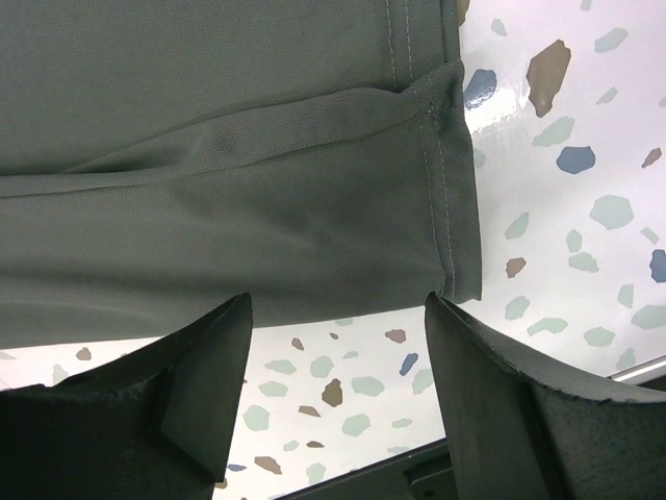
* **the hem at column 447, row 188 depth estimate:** 17 centimeters
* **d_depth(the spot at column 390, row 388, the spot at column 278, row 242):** 4 centimeters
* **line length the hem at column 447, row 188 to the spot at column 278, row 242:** 8 centimeters
